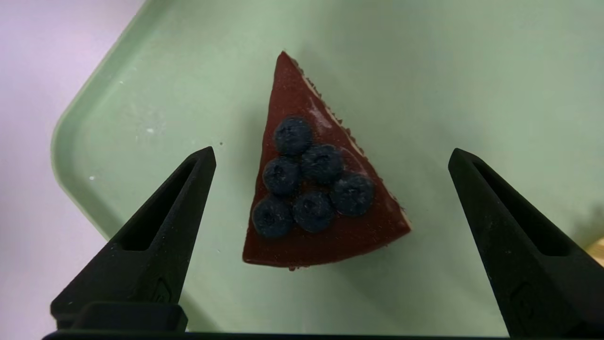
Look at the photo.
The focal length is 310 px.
Question: Compare the depth of the cake slice at <316, 188> and the spot at pixel <343, 304>; which is closer to the camera? Reply in plain English.
Answer: The cake slice at <316, 188> is nearer.

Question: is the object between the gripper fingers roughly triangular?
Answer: Yes, it's wedge-shaped with a point at one end.

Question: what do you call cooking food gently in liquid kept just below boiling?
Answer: simmering

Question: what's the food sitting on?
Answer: a pale green tray

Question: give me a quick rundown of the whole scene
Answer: A wedge of chocolate-brown cake topped with dark blue berries sits on a pale green tray. Two black gripper fingers come in from the left and right, one on each side of the slice. A whitish surface shows past the tray at the left, and a bit of something yellowish is at the right edge.

Question: Which is further into the scene, the spot at pixel <494, 137> or the spot at pixel <499, 285>? Reply in plain English.
Answer: Farther: the spot at pixel <494, 137>

